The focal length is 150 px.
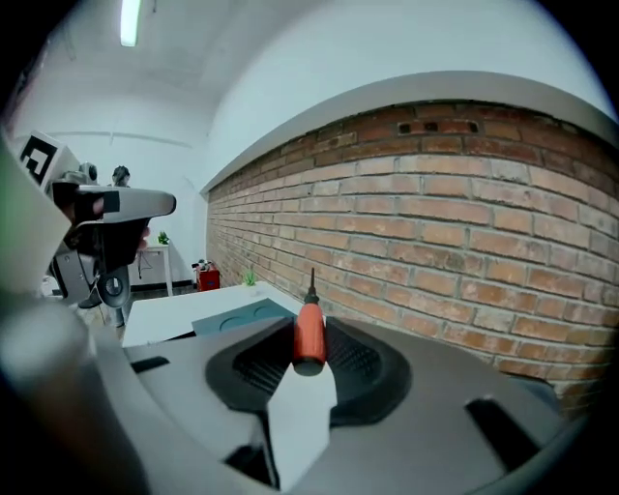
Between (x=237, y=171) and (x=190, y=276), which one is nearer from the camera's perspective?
(x=237, y=171)

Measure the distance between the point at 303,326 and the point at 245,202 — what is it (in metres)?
0.979

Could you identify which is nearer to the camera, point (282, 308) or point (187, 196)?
point (282, 308)

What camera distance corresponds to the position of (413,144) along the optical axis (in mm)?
290

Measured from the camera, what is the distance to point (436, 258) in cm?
27.7

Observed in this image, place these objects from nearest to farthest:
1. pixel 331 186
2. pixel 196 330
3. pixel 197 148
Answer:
pixel 196 330
pixel 331 186
pixel 197 148

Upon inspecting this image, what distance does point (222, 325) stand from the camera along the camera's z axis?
0.923 ft

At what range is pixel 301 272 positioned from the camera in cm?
56.8

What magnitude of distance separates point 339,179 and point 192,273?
2.376 m

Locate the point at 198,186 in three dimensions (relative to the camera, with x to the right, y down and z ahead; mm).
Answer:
(-1544, -825, 1672)

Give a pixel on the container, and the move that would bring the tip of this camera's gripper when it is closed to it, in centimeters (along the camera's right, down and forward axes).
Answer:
(242, 314), offset (-16.5, 12.7, 22.9)

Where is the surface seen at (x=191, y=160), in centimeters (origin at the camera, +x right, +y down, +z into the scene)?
(-165.2, -120.1, 155.0)

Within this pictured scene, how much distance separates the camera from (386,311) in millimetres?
354

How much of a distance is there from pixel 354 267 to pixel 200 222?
7.233 ft

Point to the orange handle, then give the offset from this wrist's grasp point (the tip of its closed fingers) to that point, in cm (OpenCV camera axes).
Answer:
[309, 334], offset (0.8, 1.5, -0.7)

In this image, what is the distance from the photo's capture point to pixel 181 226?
5.349 feet

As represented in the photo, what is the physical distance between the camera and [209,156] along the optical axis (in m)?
1.286

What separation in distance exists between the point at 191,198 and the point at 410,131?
238.3 centimetres

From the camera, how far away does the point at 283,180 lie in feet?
2.098
